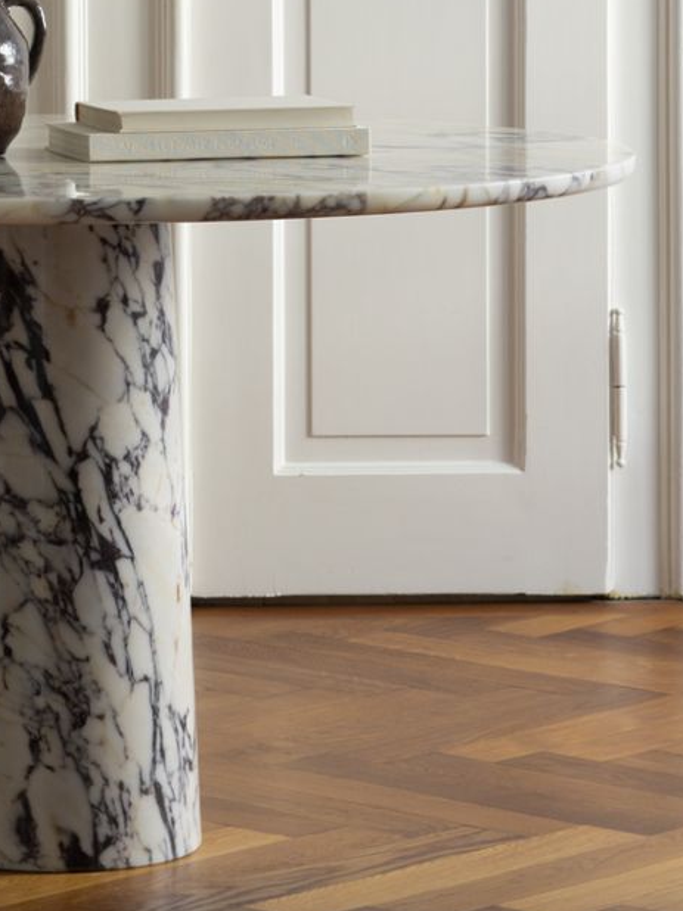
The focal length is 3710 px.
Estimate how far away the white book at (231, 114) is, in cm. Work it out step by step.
Edge pixels: (75, 117), (353, 110)
Real span ≈ 27.4 cm
Span in the image = √((353 − 75)² + (117 − 110)²) = 278 px
Distance = focal length × real span / span in the image = 3710 × 27.4 / 278 = 365.7 cm
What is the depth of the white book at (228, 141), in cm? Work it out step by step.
Edge pixels: (48, 142), (368, 147)
Real span ≈ 31.2 cm
Span in the image = √((368 − 48)² + (147 − 142)²) = 320 px
Distance = focal length × real span / span in the image = 3710 × 31.2 / 320 = 361.7 cm
